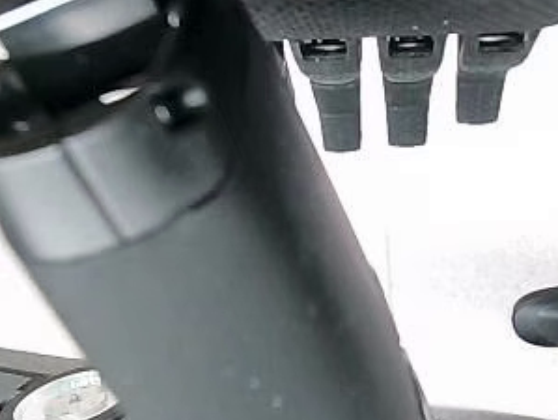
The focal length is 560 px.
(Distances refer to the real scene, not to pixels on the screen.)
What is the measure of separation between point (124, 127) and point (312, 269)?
1.05 inches

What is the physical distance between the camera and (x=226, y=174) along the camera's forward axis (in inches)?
2.30

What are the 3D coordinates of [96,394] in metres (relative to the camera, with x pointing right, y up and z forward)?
(-0.189, -0.193, 0.612)

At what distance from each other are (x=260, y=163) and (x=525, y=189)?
0.568m

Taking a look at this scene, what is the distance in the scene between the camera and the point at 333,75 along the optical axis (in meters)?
0.133

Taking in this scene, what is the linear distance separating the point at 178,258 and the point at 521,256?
23.36 inches

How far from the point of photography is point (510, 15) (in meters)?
0.079

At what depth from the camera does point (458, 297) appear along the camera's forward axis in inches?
24.23

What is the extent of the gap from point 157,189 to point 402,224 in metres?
0.576

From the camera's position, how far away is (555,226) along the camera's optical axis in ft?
1.861

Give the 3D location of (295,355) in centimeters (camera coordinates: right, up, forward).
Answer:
(0.2, -1.7, 6.7)

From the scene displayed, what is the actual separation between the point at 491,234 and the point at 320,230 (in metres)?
0.566

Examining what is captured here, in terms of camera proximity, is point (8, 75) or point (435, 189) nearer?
point (8, 75)

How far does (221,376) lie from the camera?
66 mm

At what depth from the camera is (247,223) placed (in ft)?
0.199

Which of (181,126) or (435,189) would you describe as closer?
(181,126)

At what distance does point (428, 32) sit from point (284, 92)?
0.037 meters

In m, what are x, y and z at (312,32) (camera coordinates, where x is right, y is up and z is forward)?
(0.005, 0.027, 0.086)

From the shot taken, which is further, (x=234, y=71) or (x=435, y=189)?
(x=435, y=189)

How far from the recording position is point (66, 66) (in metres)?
0.058

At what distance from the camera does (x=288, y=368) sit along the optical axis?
67 millimetres
